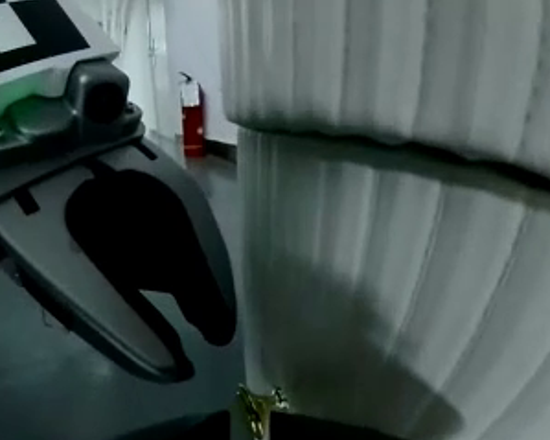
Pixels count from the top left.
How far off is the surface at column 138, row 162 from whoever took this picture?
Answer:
Approximately 0.140 m.
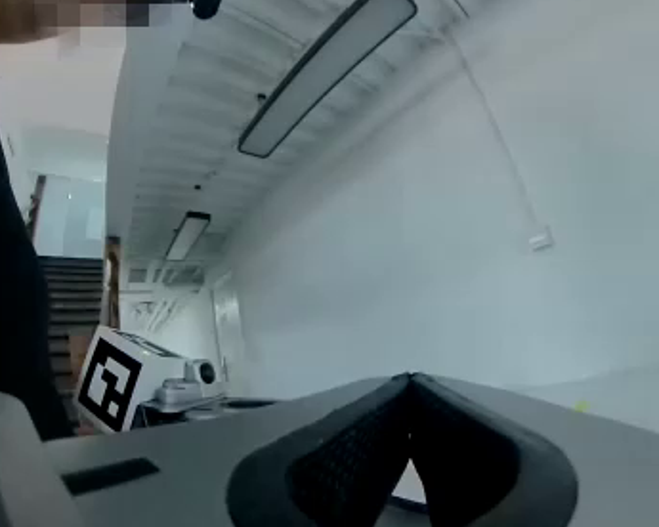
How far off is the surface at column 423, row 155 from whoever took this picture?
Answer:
Approximately 1.344 m.
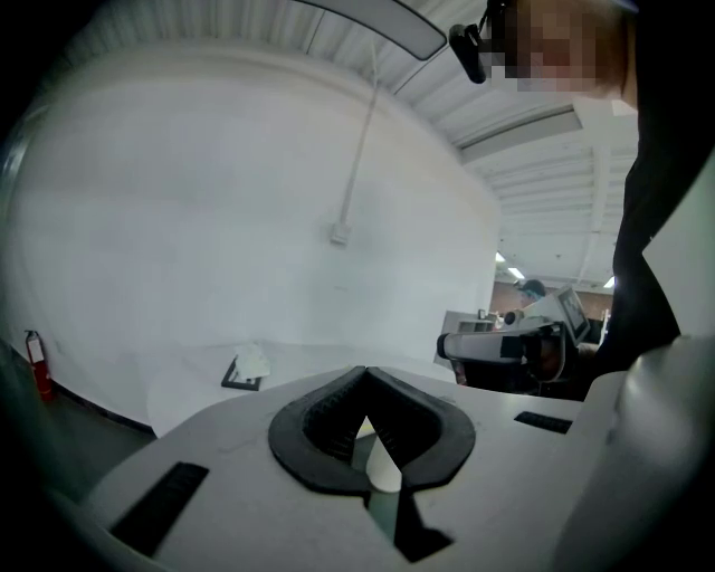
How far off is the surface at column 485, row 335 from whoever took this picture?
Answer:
Approximately 0.124 m.
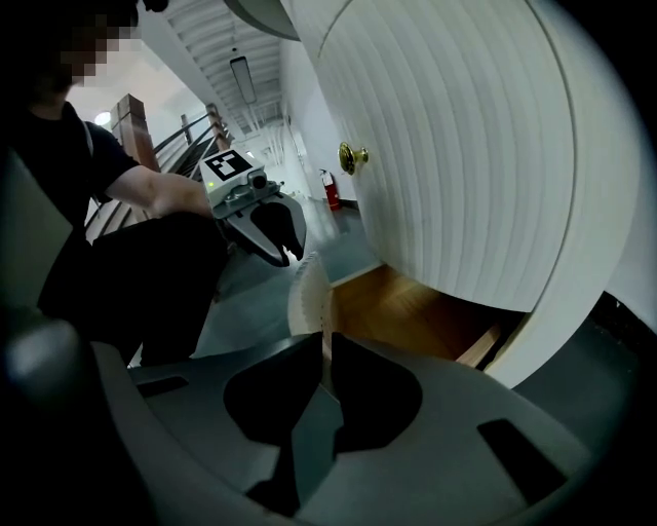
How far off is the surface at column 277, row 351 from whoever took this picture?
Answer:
Approximately 0.070 m.
